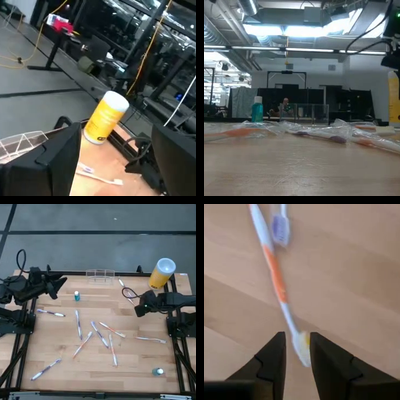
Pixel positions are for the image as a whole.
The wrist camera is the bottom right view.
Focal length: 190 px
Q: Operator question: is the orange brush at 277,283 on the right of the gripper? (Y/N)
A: N.
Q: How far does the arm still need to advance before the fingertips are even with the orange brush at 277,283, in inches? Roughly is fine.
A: 4 inches.
